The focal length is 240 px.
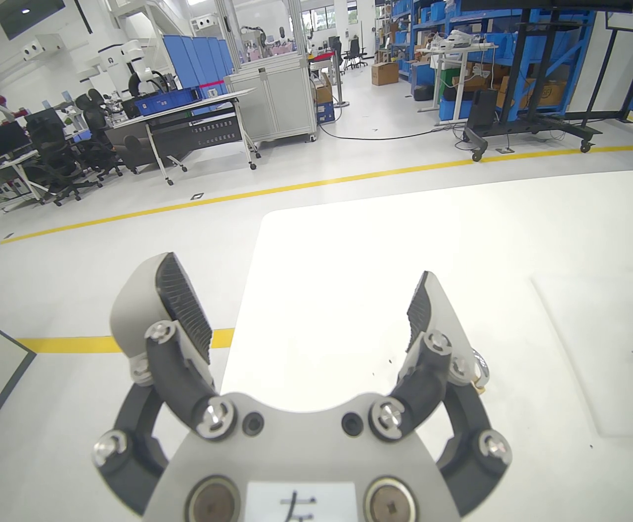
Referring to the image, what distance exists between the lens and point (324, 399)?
10.20 inches

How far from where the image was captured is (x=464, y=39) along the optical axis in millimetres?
1995

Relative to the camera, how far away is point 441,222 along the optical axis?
0.42m

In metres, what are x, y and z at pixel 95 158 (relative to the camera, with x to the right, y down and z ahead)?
(-3.232, -1.551, 3.401)

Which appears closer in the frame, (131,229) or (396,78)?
(131,229)

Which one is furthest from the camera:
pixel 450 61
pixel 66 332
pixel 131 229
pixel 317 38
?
pixel 317 38

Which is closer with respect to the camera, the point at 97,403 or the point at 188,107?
the point at 97,403

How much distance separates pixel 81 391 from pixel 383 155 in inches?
105.81

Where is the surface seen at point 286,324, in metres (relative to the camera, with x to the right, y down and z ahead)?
(-0.031, 0.088, 0.331)

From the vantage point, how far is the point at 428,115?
283.7 cm

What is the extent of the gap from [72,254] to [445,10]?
203.10 inches

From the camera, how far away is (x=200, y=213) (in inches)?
80.96

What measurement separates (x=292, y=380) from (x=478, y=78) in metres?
3.30

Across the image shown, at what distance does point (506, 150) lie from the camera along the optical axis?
1906mm

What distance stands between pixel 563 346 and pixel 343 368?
0.25 metres

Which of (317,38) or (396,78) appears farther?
(317,38)

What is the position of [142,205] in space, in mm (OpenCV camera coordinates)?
(-1751, -581, 2436)

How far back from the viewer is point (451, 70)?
102.30 inches

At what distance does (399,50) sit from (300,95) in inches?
153.18

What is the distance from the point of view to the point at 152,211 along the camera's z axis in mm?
2286

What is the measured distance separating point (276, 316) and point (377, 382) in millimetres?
158

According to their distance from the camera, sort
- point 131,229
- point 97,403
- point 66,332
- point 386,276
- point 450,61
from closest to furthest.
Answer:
point 386,276 → point 97,403 → point 66,332 → point 131,229 → point 450,61

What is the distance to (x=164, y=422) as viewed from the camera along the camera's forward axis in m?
0.83
